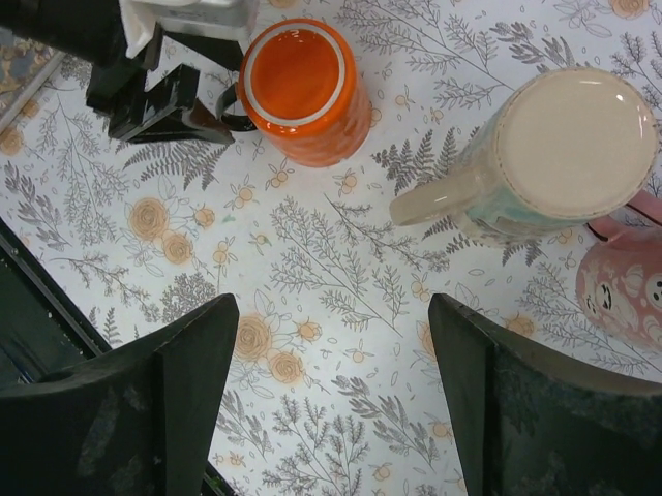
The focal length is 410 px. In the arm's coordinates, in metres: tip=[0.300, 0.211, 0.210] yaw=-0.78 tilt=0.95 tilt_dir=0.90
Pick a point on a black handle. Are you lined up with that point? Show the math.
Black handle: pixel (238, 123)
Where the gripper would land, going straight down: (371, 291)
Error right in the image: about -0.110 m
Error up in the image: about 0.146 m
Image right, in the arm's axes = (cos(yaw), sin(yaw)) = (cos(-0.78), sin(-0.78)) = (0.711, -0.703)
Image up, in the arm's axes = (-sin(yaw), cos(yaw)) = (0.703, 0.711)
Move = error right * image right + error up * image up = -0.110 * (0.711, -0.703) + 0.146 * (0.703, 0.711) = (0.024, 0.181) m
Target = tip + move = (0.300, 0.211) + (0.024, 0.181) = (0.324, 0.392) m
Distance to move = sqrt(0.024^2 + 0.181^2) = 0.183 m
Lined up (within 0.02 m)? 0.183 >= 0.02, so no
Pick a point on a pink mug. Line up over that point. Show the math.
Pink mug: pixel (619, 274)
Where the gripper would land, going straight down: (371, 291)
Error right in the image: about 0.163 m
Error up in the image: about 0.010 m
Image right, in the arm's axes = (cos(yaw), sin(yaw)) = (cos(-0.78), sin(-0.78)) = (0.711, -0.703)
Image up, in the arm's axes = (-sin(yaw), cos(yaw)) = (0.703, 0.711)
Move = error right * image right + error up * image up = 0.163 * (0.711, -0.703) + 0.010 * (0.703, 0.711) = (0.123, -0.107) m
Target = tip + move = (0.300, 0.211) + (0.123, -0.107) = (0.423, 0.104) m
Distance to move = sqrt(0.123^2 + (-0.107)^2) = 0.163 m
Lined up before moving (within 0.02 m)? 0.163 >= 0.02, so no
